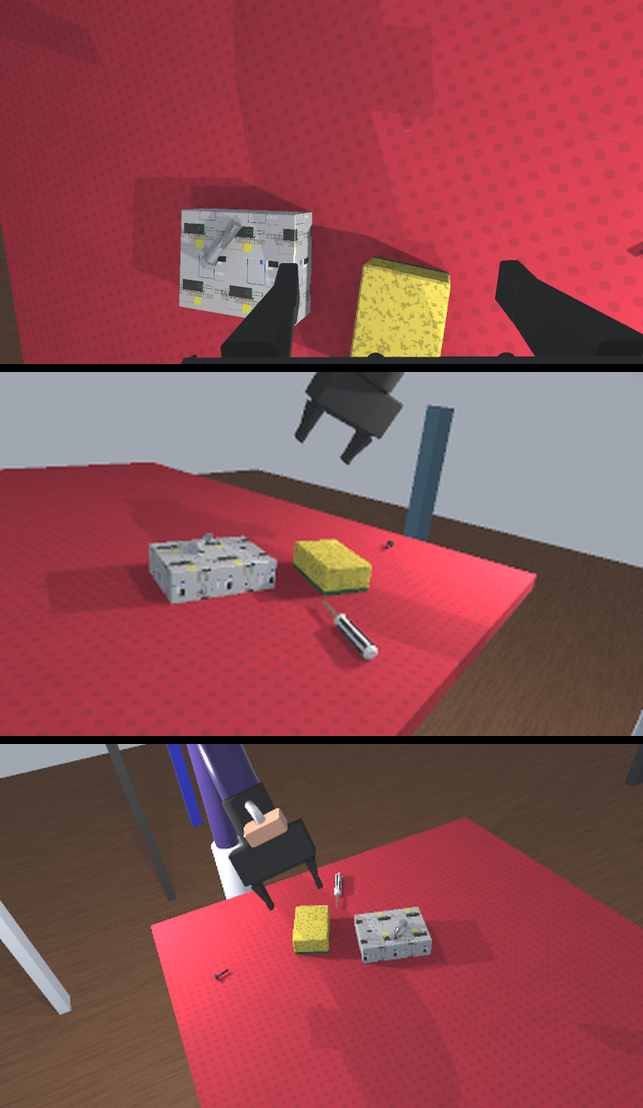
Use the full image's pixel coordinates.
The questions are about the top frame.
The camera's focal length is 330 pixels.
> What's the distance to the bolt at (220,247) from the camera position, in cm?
Close to 32.5 centimetres.
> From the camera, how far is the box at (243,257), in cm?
That's 32.9 centimetres.
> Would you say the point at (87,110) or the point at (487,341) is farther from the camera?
The farther one is the point at (87,110).
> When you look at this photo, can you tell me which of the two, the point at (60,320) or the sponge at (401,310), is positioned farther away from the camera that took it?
The more distant is the point at (60,320).
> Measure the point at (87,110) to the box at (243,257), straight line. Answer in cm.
It's about 34.8 centimetres.
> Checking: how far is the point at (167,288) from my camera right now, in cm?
Close to 41.5 centimetres.
